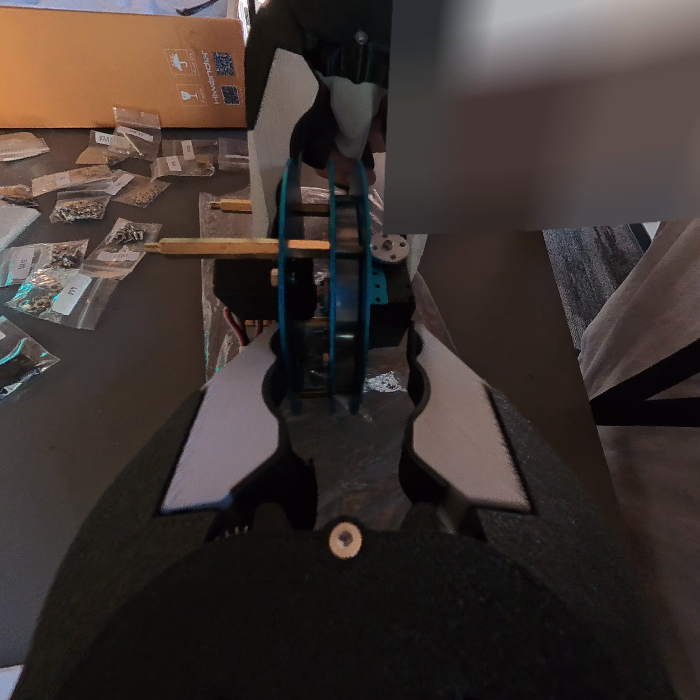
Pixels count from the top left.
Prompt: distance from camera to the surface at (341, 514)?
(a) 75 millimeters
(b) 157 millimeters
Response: b

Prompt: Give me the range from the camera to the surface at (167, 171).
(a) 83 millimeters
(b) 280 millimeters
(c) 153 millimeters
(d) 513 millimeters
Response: b

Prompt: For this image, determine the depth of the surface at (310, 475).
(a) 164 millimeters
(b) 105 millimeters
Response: a

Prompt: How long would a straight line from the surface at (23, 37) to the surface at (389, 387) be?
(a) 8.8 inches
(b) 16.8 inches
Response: b

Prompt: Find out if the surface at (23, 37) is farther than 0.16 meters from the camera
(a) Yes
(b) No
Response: a

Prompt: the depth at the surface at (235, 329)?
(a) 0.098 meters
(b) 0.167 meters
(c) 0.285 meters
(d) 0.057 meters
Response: b

